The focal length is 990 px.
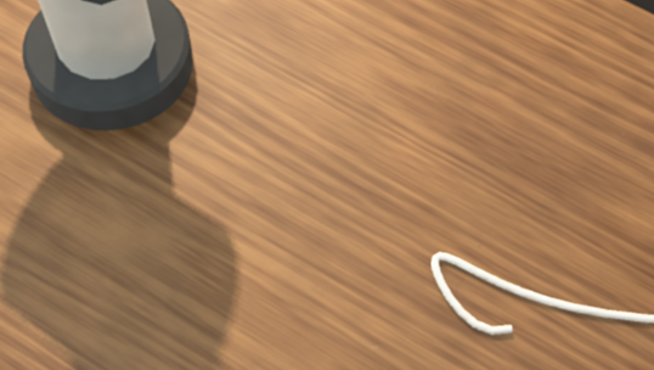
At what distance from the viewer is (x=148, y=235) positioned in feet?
2.49

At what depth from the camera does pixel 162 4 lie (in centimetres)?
82.6

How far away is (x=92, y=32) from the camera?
0.74m

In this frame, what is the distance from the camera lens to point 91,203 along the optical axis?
77.3cm

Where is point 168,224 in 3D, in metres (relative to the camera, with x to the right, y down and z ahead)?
(-0.121, 0.030, 0.765)

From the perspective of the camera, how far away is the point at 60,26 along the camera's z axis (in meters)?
0.74

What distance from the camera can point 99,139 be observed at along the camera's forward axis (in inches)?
31.56

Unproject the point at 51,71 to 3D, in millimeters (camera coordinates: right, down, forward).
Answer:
(-215, -89, 791)

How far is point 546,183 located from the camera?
2.581ft

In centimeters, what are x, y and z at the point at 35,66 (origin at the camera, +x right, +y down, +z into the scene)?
(-22.8, -9.3, 79.3)

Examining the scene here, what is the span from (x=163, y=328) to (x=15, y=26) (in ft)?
1.01

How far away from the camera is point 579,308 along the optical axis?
0.73 meters

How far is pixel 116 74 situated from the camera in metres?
0.79
